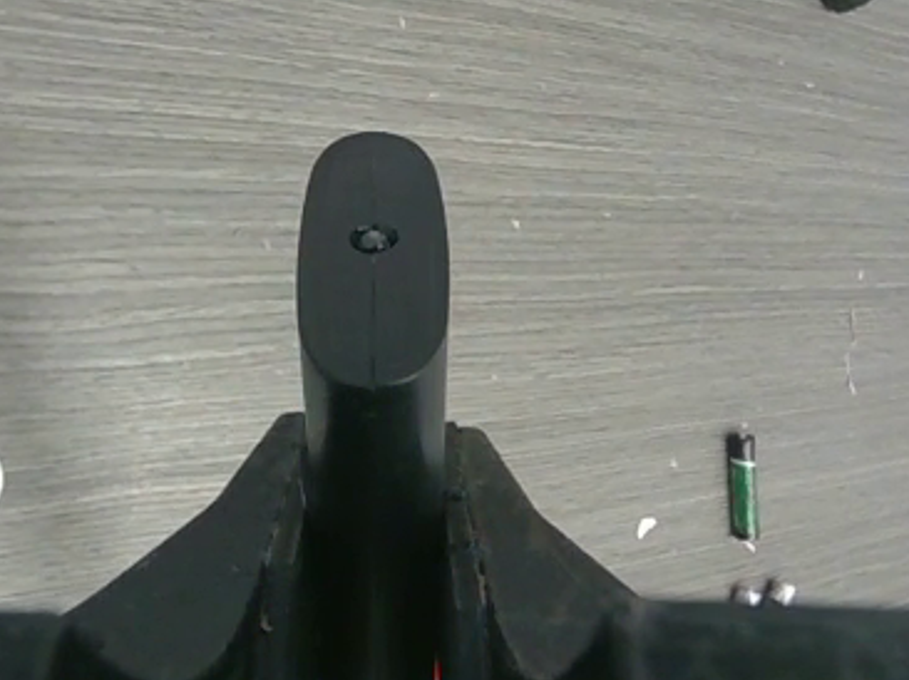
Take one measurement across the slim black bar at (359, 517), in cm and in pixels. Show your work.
Physical size ≈ 1.4 cm
Edges: (306, 517), (443, 517)
Size in pixels = 443 − 306 = 137 px
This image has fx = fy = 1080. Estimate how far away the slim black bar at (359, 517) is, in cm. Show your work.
Depth = focal length × physical size ÷ size in pixels = 1080 × 1.4 ÷ 137 = 11.0 cm
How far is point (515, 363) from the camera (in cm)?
37.1
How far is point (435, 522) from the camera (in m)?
0.103
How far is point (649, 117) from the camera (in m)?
0.405
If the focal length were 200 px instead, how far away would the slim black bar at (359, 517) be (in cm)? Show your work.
Depth = focal length × physical size ÷ size in pixels = 200 × 1.4 ÷ 137 = 2.0 cm
